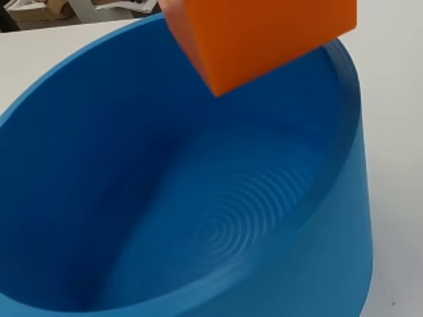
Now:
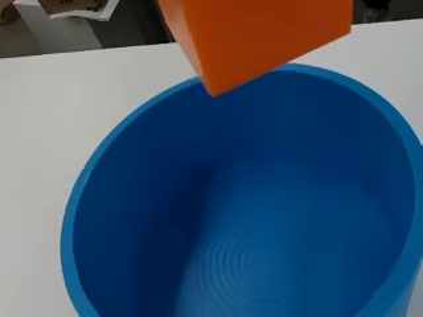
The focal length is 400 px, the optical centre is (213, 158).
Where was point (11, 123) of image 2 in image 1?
[11, 87]
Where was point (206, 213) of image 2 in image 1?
[166, 177]
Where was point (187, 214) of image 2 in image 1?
[144, 176]
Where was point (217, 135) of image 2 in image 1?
[178, 89]
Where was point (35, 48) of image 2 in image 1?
hidden
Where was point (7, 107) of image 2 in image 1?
[12, 73]
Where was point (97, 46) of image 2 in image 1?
hidden
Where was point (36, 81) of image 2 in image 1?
[43, 49]
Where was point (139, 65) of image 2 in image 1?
hidden
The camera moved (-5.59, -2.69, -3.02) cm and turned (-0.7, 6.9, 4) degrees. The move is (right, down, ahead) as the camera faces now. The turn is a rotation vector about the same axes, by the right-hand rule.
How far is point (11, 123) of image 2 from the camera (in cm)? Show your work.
Same point in image 1: (11, 87)
Lens distortion: small
Corrected for the turn = (11, 87) rotated by (0.7, -6.9, -4) degrees = (-59, 94)
Disparity in x = -59 − 11 = -70 px
Pixels from centre = -59 − 213 = -272 px
Depth = (focal length × move right − pixels from centre × move ahead) ÷ disparity = (400 × (-5.59) − (-272) × (-3.02)) ÷ (-70) = (-2236 − 821.44) ÷ (-70) = -3057.44 ÷ (-70) = 43.7 cm
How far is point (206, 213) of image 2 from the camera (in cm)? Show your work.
Same point in image 1: (166, 177)
Lens distortion: small
Corrected for the turn = (166, 177) rotated by (0.7, -6.9, -4) degrees = (118, 177)
Disparity in x = 118 − 206 = -88 px
Pixels from centre = 118 − 213 = -95 px
Depth = (focal length × move right − pixels from centre × move ahead) ÷ disparity = (400 × (-5.59) − (-95) × (-3.02)) ÷ (-88) = (-2236 − 286.9) ÷ (-88) = -2522.9 ÷ (-88) = 28.7 cm
